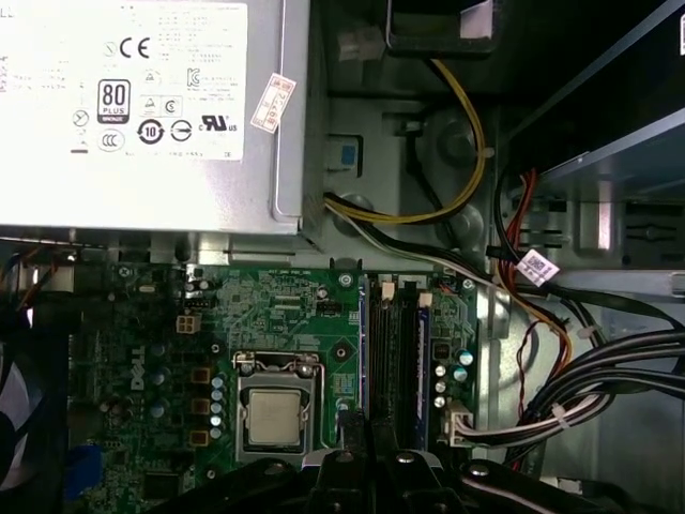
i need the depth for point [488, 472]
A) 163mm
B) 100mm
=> B
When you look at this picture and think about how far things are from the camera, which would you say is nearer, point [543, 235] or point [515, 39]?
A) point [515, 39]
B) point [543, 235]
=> A
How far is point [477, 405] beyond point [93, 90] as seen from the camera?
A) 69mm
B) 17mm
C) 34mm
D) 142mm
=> D
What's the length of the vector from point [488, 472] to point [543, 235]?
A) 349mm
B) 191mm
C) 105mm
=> B
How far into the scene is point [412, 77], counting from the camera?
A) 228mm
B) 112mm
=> A
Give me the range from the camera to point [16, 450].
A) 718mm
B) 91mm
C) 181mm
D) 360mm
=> C
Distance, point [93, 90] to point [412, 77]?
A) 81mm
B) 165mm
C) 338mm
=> B
